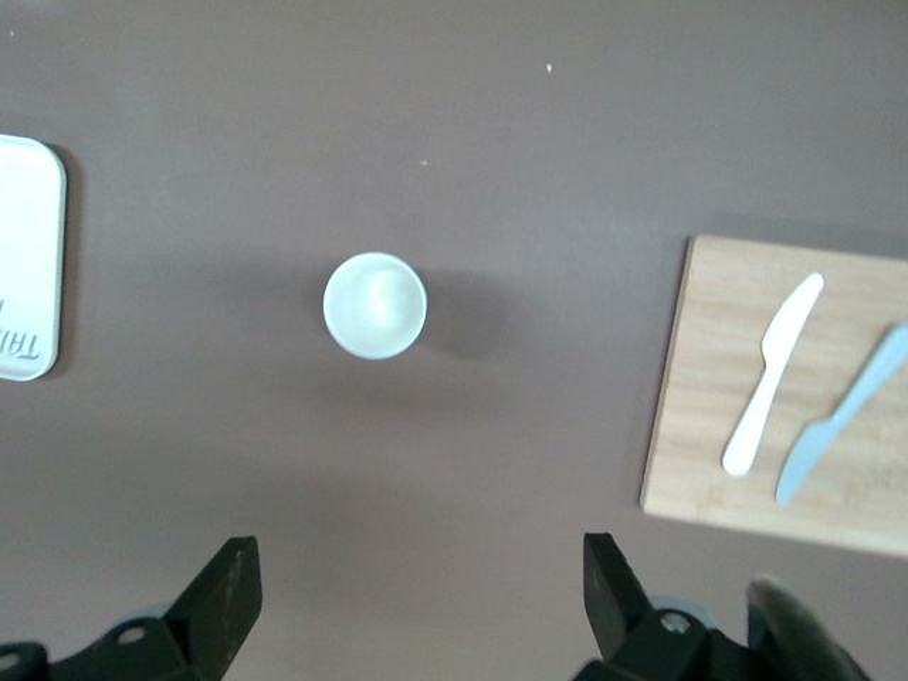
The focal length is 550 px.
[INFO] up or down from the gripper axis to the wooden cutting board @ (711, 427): down
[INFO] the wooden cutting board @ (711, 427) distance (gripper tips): 36.8 centimetres
